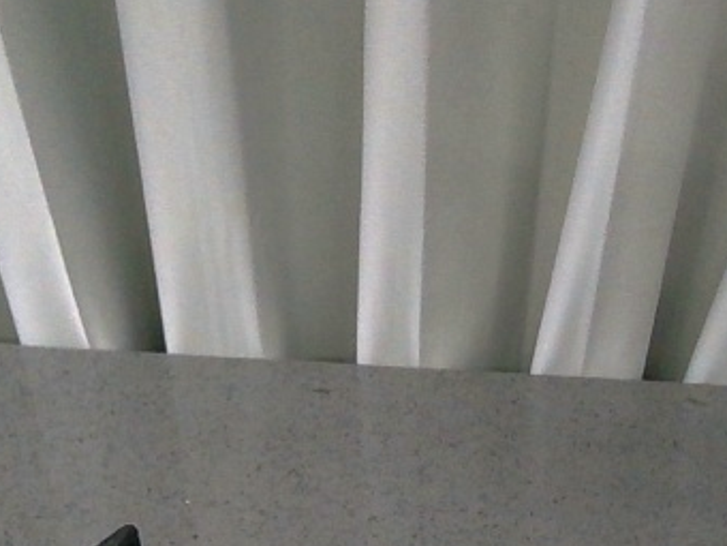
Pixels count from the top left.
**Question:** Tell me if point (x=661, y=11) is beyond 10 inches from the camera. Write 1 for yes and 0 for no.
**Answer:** 1

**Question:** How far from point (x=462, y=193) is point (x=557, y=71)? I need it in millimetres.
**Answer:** The distance is about 100 millimetres.

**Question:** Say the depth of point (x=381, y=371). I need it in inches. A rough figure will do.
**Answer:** Approximately 26 inches.

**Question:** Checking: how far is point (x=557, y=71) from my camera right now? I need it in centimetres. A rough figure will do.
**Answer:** That's 57 centimetres.

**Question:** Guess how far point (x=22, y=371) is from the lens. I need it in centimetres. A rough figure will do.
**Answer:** Approximately 66 centimetres.

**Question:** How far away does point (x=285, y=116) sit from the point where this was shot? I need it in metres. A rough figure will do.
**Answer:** Maybe 0.61 metres.

